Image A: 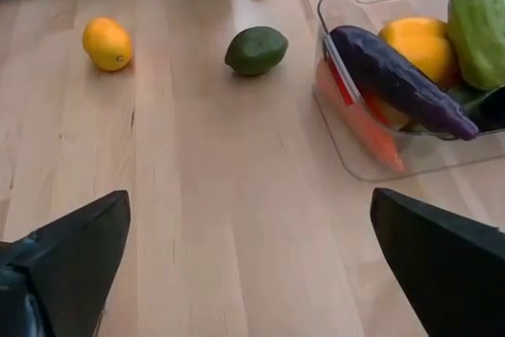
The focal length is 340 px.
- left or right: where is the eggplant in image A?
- right
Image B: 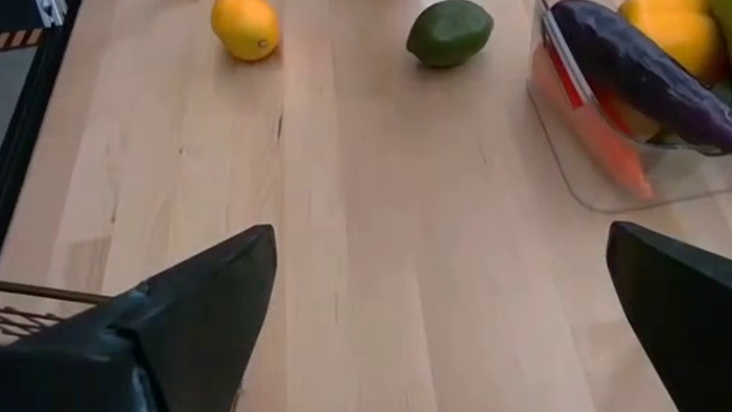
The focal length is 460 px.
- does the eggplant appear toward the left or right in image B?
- right
